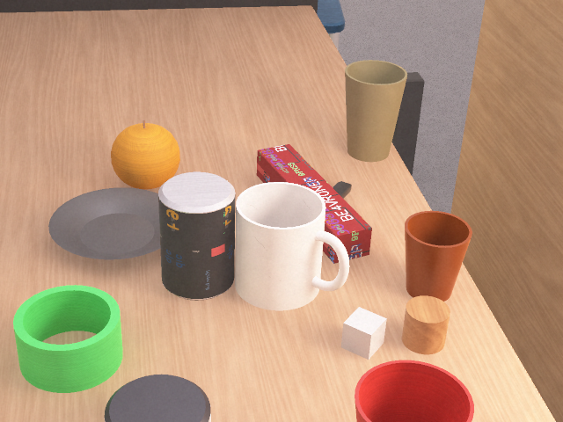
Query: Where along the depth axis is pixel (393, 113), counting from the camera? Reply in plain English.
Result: The photo places pixel (393, 113) at a depth of 112.6cm.
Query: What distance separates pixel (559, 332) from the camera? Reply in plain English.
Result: The estimated depth of pixel (559, 332) from the camera is 151.0cm.
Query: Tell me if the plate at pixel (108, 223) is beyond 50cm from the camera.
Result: yes
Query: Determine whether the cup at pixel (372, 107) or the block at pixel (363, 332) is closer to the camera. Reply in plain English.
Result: Between the cup at pixel (372, 107) and the block at pixel (363, 332), the lens is nearest to the block.
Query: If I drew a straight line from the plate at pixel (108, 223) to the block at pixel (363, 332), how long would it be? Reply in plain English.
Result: Measured point to point, the plate at pixel (108, 223) and the block at pixel (363, 332) are 33.8cm apart.
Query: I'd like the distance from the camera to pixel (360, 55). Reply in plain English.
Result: Pixel (360, 55) has a depth from the camera of 346.8cm.
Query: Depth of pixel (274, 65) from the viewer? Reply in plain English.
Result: Seen from the camera, pixel (274, 65) lies at a depth of 141.3cm.
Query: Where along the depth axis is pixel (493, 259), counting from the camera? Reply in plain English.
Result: The distance between the camera and pixel (493, 259) comes out to 176.3cm.
